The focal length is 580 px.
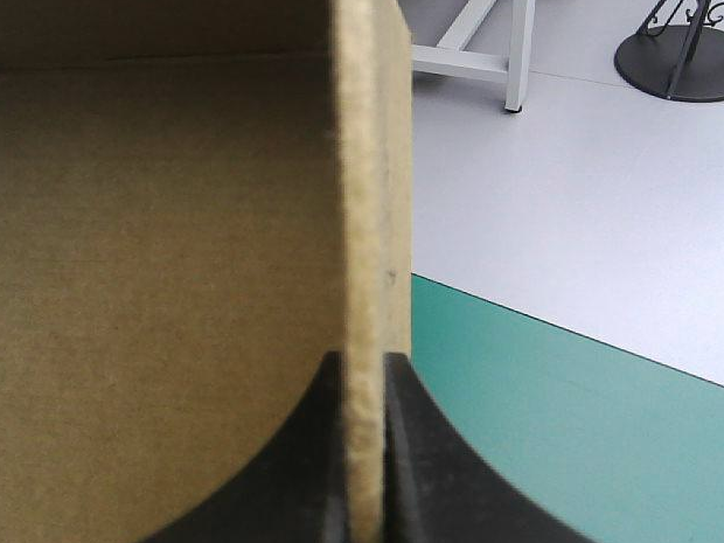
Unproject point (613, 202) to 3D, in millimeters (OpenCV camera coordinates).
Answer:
(816, -225, 1879)

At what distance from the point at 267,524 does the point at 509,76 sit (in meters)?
2.338

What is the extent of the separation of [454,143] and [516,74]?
340 millimetres

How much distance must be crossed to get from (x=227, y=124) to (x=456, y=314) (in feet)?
1.369

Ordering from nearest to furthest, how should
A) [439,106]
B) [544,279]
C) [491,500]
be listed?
[491,500], [544,279], [439,106]

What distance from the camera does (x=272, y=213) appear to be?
0.695ft

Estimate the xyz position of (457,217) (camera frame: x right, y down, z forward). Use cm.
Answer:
(32.0, -18.1, 193.5)

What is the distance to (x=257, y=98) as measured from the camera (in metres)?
0.208

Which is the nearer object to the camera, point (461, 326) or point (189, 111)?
point (189, 111)

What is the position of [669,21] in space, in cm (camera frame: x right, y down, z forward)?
(134.4, -109.3, 249.5)

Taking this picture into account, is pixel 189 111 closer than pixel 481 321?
Yes

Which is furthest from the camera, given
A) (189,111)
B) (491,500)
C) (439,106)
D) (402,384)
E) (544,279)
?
(439,106)

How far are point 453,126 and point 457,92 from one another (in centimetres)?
23.2

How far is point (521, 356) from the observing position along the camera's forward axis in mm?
552

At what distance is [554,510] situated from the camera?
471 mm

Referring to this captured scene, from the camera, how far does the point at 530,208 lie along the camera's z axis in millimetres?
1906

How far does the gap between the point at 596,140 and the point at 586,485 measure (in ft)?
6.087

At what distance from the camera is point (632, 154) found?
2.018 meters

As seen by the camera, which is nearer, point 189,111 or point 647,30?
point 189,111

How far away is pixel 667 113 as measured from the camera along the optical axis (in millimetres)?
2140

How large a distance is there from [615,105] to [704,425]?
2.000 metres

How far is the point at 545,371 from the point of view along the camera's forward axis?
0.539 meters

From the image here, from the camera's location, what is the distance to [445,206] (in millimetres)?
1977
